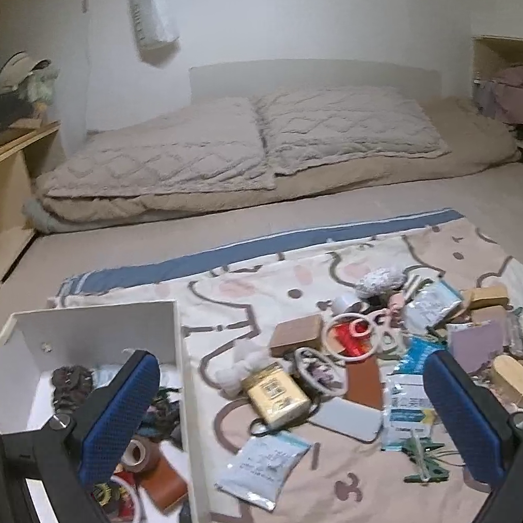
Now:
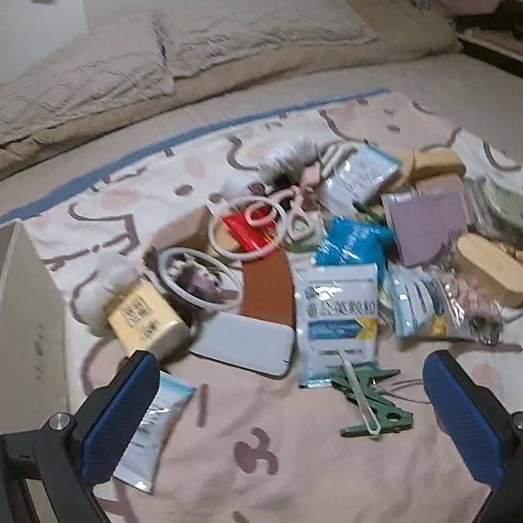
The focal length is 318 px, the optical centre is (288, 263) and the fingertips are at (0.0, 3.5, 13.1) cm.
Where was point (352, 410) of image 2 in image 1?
[412, 466]
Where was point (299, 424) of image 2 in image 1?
[378, 472]
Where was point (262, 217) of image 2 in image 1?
[362, 331]
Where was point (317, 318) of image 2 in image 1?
[397, 407]
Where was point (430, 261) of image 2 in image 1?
[473, 373]
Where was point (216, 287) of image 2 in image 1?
[331, 379]
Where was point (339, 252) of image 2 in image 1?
[415, 364]
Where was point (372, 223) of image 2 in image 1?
[437, 343]
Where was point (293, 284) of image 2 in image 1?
[381, 382]
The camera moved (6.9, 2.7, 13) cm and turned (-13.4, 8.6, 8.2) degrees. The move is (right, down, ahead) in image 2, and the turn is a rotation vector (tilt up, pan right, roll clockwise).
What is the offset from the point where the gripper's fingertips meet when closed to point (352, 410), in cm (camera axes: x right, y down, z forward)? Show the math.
Match in image 1: (412, 466)
Lens distortion: too large to triangulate
Depth ~ 20.3 cm
Right of the camera ~ 4.5 cm
Down from the camera ~ 10.3 cm
From the fingertips = (right, down, depth) - fingertips = (4.5, 10.3, 20.3) - (0.0, 3.5, 13.1) = (4.5, 6.8, 7.2) cm
Would the fingertips close on that exact spot? no
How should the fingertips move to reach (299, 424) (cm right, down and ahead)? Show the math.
Match in image 1: (378, 472)
Lens distortion: too large to triangulate
Depth ~ 19.9 cm
Right of the camera ~ 0.7 cm
Down from the camera ~ 11.1 cm
From the fingertips = (right, down, depth) - fingertips = (0.7, 11.1, 19.9) - (0.0, 3.5, 13.1) = (0.7, 7.6, 6.8) cm
Would the fingertips close on that exact spot? no
